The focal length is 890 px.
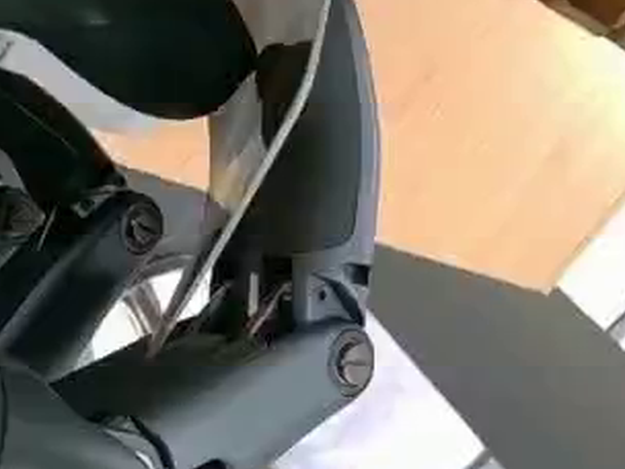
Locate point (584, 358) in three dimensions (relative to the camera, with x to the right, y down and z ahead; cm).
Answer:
(31.7, 14.4, 106.6)

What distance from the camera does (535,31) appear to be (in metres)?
0.445

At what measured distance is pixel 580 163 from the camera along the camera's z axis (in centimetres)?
57.2

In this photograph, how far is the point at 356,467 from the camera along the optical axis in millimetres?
2768

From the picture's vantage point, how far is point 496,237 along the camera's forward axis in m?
0.569

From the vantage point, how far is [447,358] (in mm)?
1159

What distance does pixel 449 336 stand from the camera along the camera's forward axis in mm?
1169

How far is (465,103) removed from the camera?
1.474ft

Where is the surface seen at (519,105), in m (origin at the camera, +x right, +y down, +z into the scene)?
(0.110, -0.070, 0.480)

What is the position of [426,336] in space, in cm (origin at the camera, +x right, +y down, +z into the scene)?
(14.8, 13.2, 118.7)

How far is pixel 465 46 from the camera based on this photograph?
0.417m

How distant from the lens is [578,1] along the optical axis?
0.249 meters
